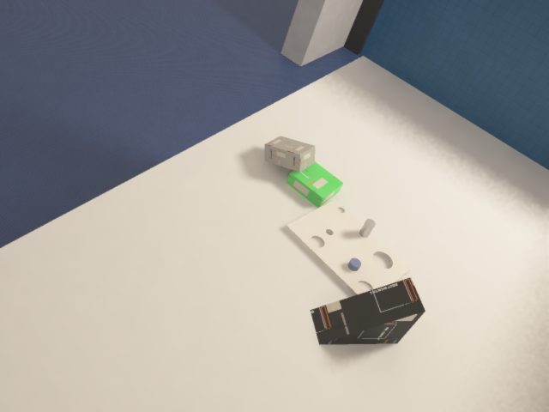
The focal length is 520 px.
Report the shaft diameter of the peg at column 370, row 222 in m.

0.019 m

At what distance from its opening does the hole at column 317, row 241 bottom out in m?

0.006 m

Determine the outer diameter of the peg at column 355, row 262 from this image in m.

0.021 m

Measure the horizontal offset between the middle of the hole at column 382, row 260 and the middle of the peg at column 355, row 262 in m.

0.070 m

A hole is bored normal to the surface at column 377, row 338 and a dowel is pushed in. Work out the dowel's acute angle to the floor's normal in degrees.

90 deg

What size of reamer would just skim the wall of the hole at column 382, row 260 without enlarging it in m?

0.041 m

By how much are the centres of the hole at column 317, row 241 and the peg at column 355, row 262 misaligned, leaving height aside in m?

0.078 m

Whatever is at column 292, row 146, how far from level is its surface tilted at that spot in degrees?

22 deg

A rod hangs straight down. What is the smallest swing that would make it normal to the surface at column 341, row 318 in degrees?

34 deg

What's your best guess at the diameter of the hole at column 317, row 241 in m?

0.028 m

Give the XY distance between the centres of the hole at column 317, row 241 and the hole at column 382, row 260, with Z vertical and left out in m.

0.128 m

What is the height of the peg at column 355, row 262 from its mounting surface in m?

0.012 m

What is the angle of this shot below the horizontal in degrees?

42 deg

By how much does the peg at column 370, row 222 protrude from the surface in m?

0.033 m

